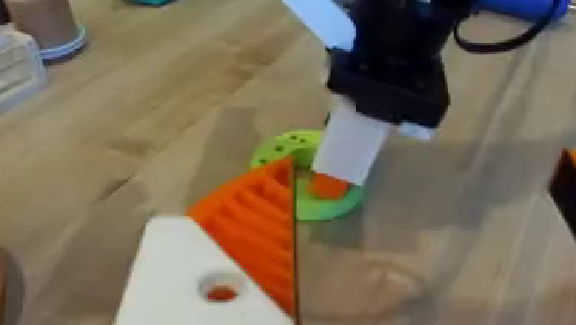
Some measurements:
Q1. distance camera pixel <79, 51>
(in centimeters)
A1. 60.2 cm

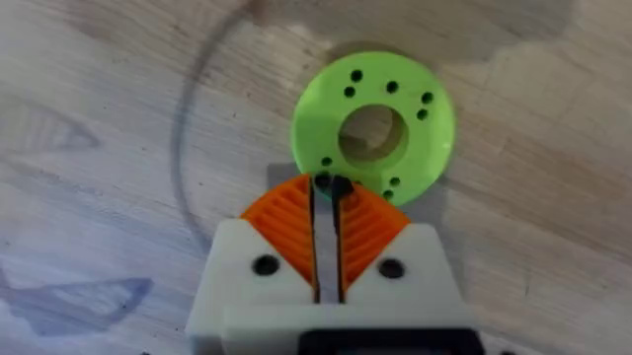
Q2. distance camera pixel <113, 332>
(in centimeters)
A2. 26.9 cm

